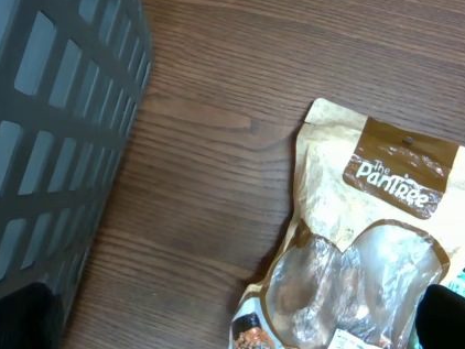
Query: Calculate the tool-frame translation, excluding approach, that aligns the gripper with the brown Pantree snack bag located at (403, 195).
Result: right 130 mm, then down 54 mm
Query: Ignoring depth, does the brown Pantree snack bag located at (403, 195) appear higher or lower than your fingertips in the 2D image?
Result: higher
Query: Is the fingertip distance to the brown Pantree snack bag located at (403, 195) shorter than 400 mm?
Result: yes
